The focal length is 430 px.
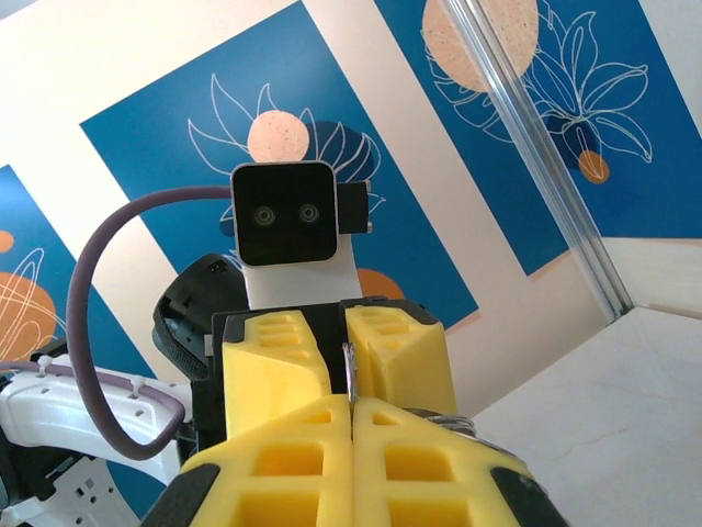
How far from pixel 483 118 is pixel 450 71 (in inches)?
3.89

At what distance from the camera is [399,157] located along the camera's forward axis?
2.458 ft

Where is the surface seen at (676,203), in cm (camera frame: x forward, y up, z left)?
(58.4, 8.2, -44.8)

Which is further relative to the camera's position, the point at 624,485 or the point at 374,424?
the point at 624,485

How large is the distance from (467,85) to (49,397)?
2.433 ft

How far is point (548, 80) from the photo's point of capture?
67.4 centimetres

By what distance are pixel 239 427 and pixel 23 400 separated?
31.5 centimetres

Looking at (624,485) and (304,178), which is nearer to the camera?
(304,178)

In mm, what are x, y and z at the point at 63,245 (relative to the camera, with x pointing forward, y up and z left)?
(686, 29, 459)

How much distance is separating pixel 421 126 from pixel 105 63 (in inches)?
20.63

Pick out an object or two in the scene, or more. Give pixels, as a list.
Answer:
- keyring (349,373)

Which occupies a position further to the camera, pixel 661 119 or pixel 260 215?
pixel 661 119

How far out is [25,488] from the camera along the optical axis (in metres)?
0.36

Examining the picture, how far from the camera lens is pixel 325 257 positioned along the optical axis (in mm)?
186

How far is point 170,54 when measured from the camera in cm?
68.9

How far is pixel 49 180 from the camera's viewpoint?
67.7 centimetres

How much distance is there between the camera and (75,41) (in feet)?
2.19

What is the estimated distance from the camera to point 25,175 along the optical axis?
67.2 cm
